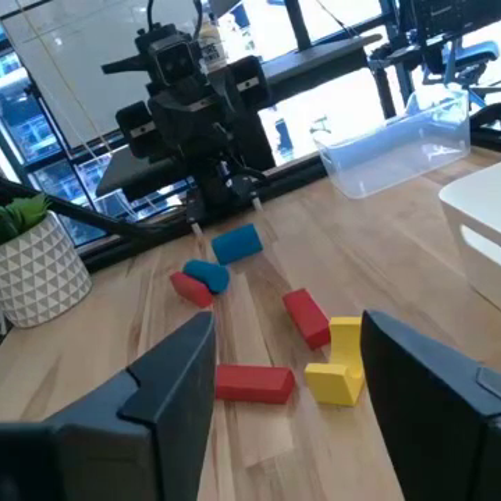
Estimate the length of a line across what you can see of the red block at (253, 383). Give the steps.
Actual span ≈ 2.6 cm
Edge pixels: (253, 400), (255, 366)
Apparent span = √((255 − 253)² + (400 − 366)²) = 34 px
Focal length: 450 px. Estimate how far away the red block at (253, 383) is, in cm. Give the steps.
Distance = focal length × actual span ÷ apparent span = 450 × 2.6 ÷ 34 = 34.4 cm
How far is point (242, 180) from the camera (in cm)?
77.1
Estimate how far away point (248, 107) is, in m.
0.582
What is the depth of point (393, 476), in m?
0.251
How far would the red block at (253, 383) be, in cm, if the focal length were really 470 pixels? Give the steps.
Distance = focal length × actual span ÷ apparent span = 470 × 2.6 ÷ 34 = 35.9 cm
